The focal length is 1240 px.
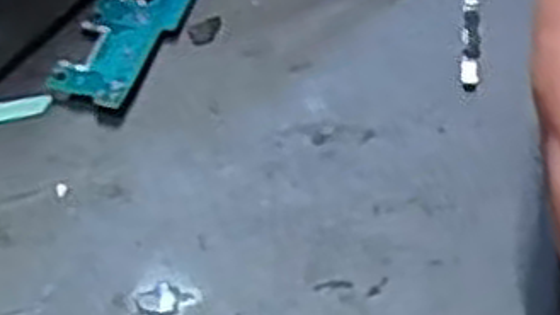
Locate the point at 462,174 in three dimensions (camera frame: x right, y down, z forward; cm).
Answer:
(3.3, 0.3, 22.6)

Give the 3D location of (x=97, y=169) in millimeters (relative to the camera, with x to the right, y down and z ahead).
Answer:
(-33, 2, 225)

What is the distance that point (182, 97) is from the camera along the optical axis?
234 millimetres

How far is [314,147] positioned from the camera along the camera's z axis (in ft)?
0.749

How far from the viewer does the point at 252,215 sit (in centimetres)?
22.0

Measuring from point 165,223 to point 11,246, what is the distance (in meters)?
0.027

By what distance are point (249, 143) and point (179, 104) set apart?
0.052 ft

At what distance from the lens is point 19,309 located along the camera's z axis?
209mm

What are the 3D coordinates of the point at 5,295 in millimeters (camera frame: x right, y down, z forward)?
(-46, 23, 210)

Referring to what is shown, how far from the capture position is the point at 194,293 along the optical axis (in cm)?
21.1

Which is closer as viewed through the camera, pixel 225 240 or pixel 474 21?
pixel 225 240

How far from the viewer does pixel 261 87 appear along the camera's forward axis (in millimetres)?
236

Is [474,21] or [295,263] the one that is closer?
[295,263]

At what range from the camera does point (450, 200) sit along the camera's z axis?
0.728 feet

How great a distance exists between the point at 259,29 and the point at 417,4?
32 mm

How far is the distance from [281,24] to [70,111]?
0.148 ft

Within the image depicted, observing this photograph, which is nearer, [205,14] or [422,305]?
[422,305]

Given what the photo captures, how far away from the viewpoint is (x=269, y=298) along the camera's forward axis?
0.690ft

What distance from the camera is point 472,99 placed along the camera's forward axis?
0.770 ft

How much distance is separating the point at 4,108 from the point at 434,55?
8.3 centimetres

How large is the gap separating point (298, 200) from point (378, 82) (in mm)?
30
